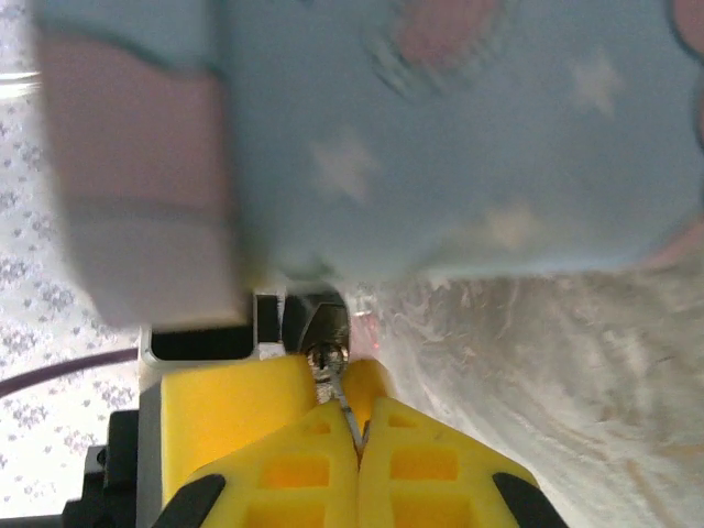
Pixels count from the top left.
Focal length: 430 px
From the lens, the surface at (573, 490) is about 0.12 m away.
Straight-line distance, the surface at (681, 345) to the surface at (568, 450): 0.05 m.
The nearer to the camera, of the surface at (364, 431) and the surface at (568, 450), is the surface at (364, 431).
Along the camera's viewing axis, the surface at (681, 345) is 0.08 m out.
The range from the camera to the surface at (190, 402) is 0.09 m.
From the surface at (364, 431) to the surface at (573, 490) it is 0.08 m.
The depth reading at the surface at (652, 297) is 0.08 m.
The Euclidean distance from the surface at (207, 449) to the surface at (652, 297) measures 0.09 m.
